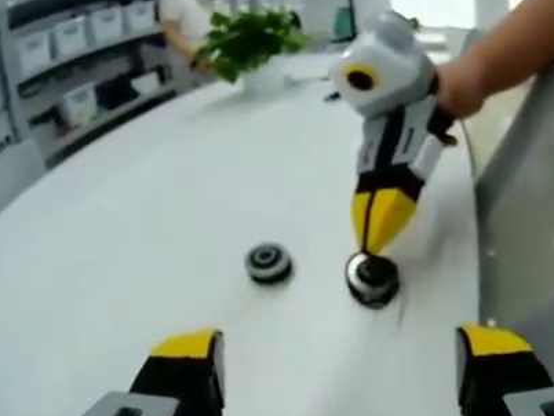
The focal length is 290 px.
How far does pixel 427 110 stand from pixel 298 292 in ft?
0.602

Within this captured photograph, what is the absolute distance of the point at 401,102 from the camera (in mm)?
214

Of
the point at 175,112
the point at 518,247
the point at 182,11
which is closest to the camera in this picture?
the point at 518,247

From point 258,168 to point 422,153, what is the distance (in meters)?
0.304

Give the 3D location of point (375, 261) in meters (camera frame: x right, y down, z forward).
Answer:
(0.080, 0.045, 0.229)

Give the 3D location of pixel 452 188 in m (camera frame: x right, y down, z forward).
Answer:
(0.217, -0.024, 0.317)

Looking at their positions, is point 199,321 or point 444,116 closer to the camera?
point 444,116

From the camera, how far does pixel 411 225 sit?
281 millimetres

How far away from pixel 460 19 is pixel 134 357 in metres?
4.791

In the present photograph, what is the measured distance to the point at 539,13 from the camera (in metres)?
0.153

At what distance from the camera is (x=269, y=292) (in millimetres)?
251

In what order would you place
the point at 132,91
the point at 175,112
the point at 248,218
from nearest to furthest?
the point at 248,218, the point at 175,112, the point at 132,91

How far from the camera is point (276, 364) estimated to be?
19.3 cm

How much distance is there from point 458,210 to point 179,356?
30.8cm

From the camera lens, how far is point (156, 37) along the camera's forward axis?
242.5 cm

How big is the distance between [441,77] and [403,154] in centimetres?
9.5

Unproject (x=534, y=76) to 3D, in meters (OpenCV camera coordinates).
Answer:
(0.295, -0.158, 0.219)

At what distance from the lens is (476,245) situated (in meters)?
0.234

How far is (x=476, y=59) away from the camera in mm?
213

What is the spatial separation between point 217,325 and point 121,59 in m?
2.861

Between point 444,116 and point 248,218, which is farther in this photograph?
point 248,218

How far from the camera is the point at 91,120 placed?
1.905m

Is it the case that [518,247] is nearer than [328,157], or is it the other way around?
[518,247]
